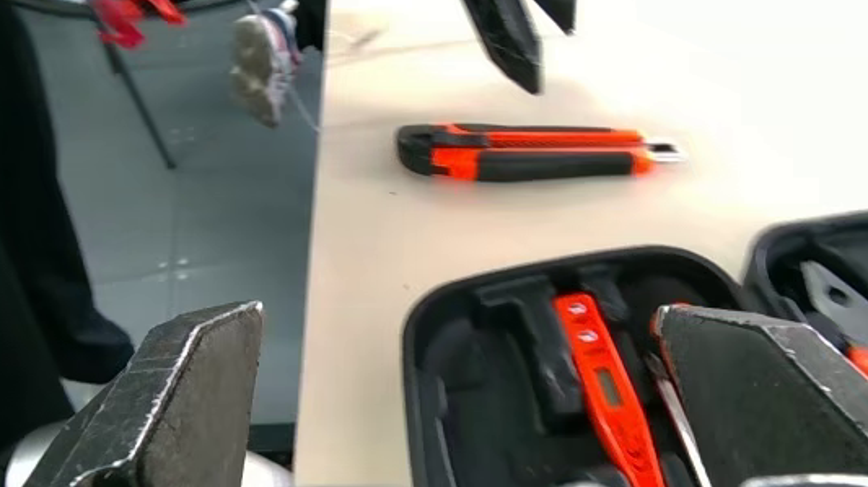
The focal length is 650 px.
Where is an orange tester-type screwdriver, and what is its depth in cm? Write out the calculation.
Position in the image: (611, 401)
Edge pixels: (589, 412), (634, 394)
Apparent span = sqrt((634 - 589)^2 + (412 - 394)^2) = 48 px
Real span ≈ 1.8 cm
Distance = focal length * real span / apparent span = 650 * 1.8 / 48 = 24.4 cm
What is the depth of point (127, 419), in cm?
6.2
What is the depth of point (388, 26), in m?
0.43
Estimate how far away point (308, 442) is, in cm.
24.6
